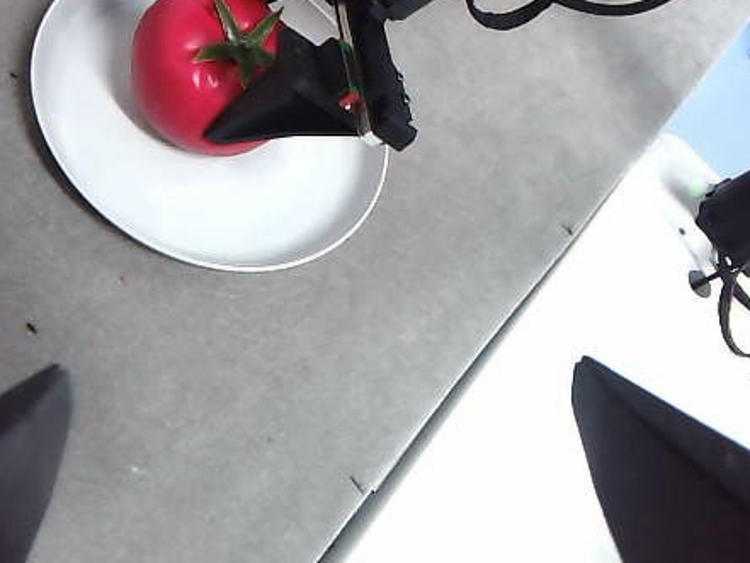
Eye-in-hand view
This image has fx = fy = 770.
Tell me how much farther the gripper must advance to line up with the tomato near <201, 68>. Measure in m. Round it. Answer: 0.24 m.
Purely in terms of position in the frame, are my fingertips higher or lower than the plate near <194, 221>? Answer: Lower.
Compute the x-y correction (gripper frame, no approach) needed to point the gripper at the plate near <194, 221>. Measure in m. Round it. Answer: Left by 0.06 m, then down by 0.07 m.
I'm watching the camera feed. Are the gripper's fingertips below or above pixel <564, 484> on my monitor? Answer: Above.
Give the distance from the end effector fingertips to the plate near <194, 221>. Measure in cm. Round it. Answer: 26 cm.
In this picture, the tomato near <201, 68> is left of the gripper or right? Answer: Left.
